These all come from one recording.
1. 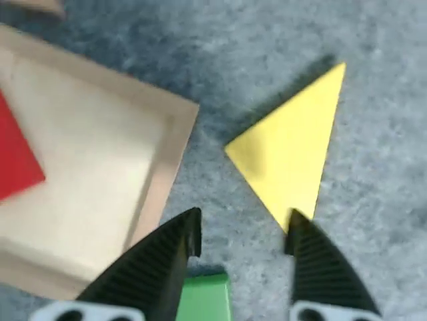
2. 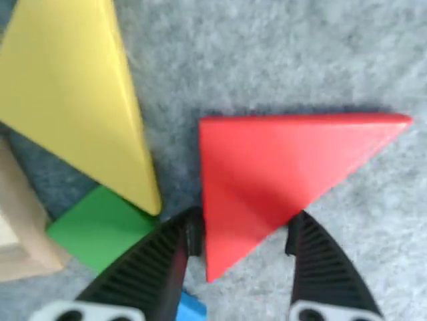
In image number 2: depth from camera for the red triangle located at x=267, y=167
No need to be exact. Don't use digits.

Ten centimetres.

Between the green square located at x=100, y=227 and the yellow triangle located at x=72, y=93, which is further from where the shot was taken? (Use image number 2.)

The green square.

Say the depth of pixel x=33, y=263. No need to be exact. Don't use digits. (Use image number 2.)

Twelve centimetres.

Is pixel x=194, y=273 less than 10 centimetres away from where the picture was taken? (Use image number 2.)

No.

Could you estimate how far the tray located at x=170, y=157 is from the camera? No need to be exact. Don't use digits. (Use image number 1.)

Fifteen centimetres.

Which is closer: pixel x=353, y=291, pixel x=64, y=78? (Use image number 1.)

Pixel x=353, y=291.

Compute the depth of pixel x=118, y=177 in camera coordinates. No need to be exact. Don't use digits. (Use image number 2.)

Eleven centimetres.

